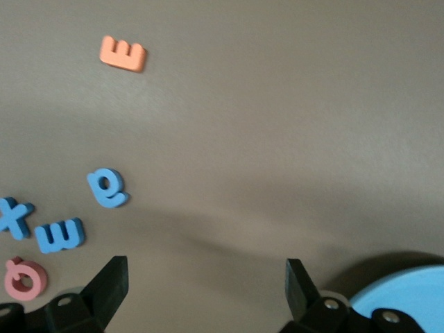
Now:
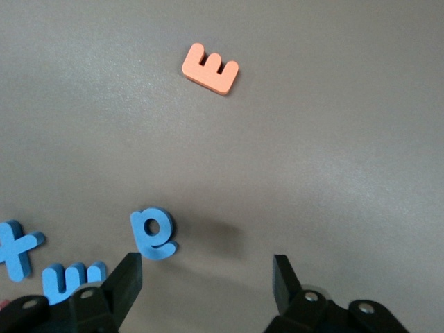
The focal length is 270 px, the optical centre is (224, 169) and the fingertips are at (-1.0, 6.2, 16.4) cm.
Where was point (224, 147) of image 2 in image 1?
[148, 113]
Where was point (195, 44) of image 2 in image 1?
[105, 37]
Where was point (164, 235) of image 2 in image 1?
[115, 187]
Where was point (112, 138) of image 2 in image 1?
[63, 122]
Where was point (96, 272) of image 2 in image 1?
[71, 224]
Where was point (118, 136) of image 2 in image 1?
[68, 120]
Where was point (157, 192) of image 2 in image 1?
[103, 155]
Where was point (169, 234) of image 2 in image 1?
[118, 186]
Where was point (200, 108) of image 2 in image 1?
[123, 86]
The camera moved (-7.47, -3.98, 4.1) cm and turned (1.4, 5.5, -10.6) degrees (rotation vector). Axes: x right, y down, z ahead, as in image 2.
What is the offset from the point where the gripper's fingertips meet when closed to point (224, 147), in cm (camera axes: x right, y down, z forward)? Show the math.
Match in image 1: (148, 113)
Lens distortion: small
Without the rotation = (148, 113) rotated by (-1.4, -5.5, 10.6) degrees = (131, 102)
Shift in x = 131 − 224 = -93 px
Pixels from centre = 131 − 224 = -93 px
Depth = (focal length × move right − pixels from centre × move ahead) ÷ shift = (270 × (-7.47) − (-93) × 4.1) ÷ (-93) = (-2016.9 − (-381.3)) ÷ (-93) = -1635.6 ÷ (-93) = 17.6 cm
Right of the camera = (x − centre x) × depth ÷ focal length = (224 − 224) × 17.6 ÷ 270 = 0.0 cm
Down from the camera = (y − centre y) × depth ÷ focal length = (147 − 169) × 17.6 ÷ 270 = -1.4 cm
Offset = (right, down, depth) − fingertips = (0.0, -1.4, 17.6) − (-1.0, 6.2, 16.4) = (1.0, -7.6, 1.2) cm
If I closed now, would that point be between the fingertips? no
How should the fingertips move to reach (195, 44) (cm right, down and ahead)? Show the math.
Match in image 1: (105, 37)
Lens distortion: small
Without the rotation = (105, 37) rotated by (-1.4, -5.5, 10.6) degrees = (102, 17)
Shift in x = 102 − 195 = -93 px
Pixels from centre = 102 − 224 = -122 px
Depth = (focal length × move right − pixels from centre × move ahead) ÷ shift = (270 × (-7.47) − (-122) × 4.1) ÷ (-93) = (-2016.9 − (-500.2)) ÷ (-93) = -1516.7 ÷ (-93) = 16.3 cm
Right of the camera = (x − centre x) × depth ÷ focal length = (195 − 224) × 16.3 ÷ 270 = -1.8 cm
Down from the camera = (y − centre y) × depth ÷ focal length = (44 − 169) × 16.3 ÷ 270 = -7.5 cm
Offset = (right, down, depth) − fingertips = (-1.8, -7.5, 16.3) − (-1.0, 6.2, 16.4) = (-0.8, -13.7, -0.1) cm
If I closed now, would that point be between the fingertips? no
